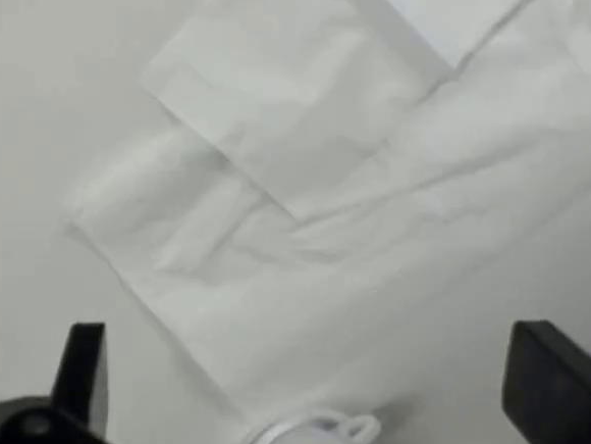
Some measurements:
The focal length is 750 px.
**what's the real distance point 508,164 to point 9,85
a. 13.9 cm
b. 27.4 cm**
b.

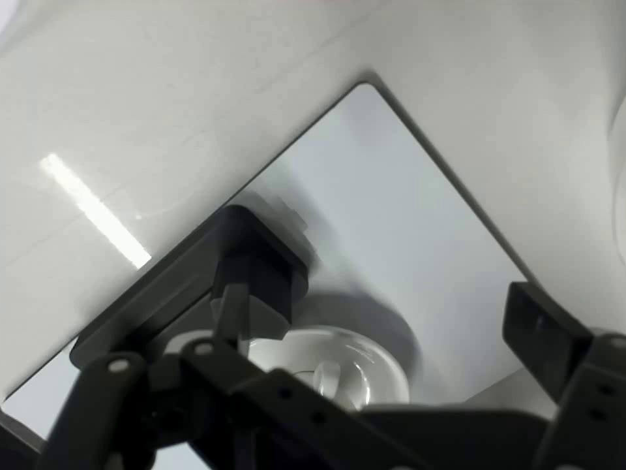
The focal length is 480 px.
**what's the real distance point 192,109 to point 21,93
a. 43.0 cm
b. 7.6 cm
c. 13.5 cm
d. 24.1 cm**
b.

